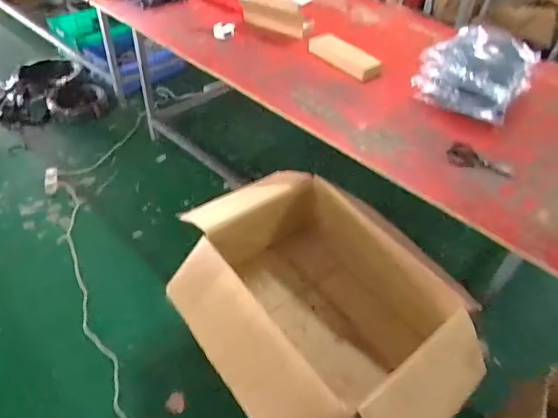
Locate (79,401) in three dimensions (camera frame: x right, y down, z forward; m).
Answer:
(-0.691, 0.668, 1.514)

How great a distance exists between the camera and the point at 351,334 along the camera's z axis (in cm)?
143.9

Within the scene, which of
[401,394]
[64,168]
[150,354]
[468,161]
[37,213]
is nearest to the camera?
[401,394]

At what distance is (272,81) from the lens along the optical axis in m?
2.082

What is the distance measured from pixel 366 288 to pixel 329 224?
0.864 feet

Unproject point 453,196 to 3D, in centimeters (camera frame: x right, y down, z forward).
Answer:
(54.9, -3.8, 138.8)

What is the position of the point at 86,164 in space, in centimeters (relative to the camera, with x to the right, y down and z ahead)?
(-103.8, -24.2, 235.6)

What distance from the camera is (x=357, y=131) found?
1.514 meters

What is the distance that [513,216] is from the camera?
48.46 inches

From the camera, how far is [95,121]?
2582mm

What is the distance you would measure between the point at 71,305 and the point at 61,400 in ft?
1.280

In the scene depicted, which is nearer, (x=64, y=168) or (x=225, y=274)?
(x=225, y=274)

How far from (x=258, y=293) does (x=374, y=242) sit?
0.454 m

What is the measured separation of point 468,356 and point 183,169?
73.67 inches

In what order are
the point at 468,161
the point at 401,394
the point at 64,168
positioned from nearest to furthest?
the point at 401,394, the point at 468,161, the point at 64,168

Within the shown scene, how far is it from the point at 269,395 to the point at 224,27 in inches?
59.36

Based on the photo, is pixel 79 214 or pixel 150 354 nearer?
pixel 150 354

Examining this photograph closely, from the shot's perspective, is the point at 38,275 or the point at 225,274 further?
the point at 38,275

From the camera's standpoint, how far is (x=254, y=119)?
238.4 cm

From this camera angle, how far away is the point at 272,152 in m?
2.401

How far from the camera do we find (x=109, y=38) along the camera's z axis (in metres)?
2.601

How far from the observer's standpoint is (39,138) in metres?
2.475

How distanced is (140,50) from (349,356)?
68.02 inches
